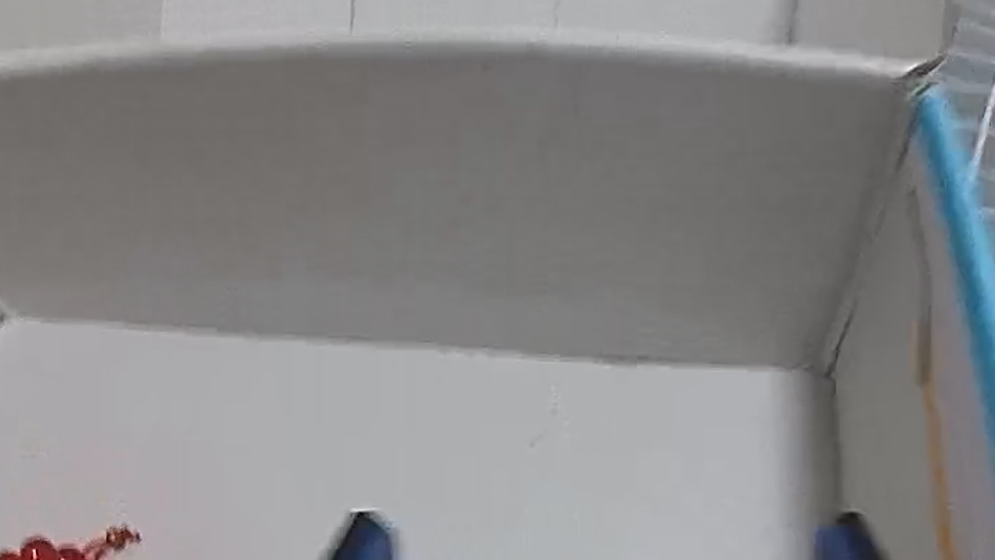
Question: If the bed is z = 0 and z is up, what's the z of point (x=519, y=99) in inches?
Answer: 4.0

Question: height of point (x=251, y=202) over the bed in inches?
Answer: 2.5

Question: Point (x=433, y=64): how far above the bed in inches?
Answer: 4.4

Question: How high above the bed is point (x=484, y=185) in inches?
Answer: 2.9

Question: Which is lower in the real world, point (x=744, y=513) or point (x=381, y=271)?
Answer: point (x=744, y=513)

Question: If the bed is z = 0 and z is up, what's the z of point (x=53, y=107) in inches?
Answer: 4.0

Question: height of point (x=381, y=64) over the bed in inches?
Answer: 4.4

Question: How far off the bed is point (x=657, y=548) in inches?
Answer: 0.0

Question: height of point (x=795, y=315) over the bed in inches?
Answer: 1.1

